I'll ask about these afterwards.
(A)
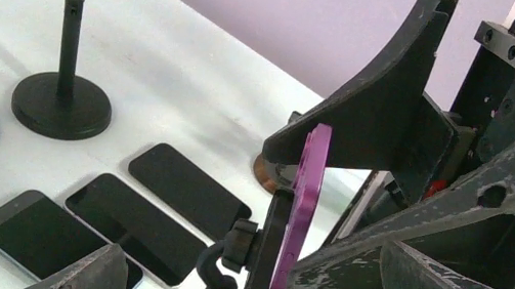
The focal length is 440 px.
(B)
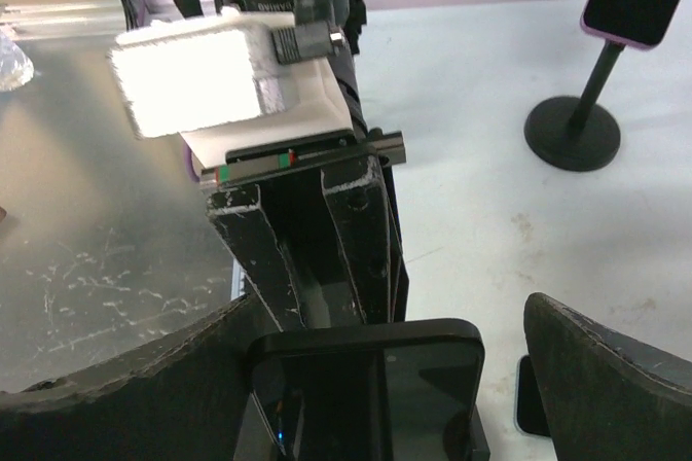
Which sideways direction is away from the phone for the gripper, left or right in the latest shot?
left
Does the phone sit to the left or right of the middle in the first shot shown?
left
